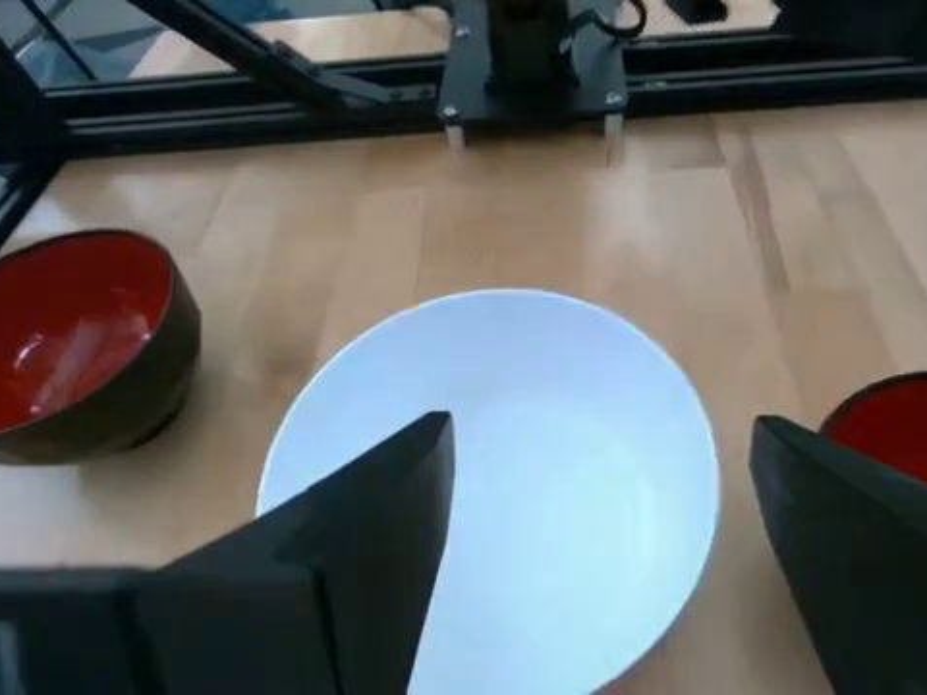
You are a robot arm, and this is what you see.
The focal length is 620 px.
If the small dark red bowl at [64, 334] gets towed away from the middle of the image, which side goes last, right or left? right
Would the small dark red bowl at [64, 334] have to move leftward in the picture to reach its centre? no
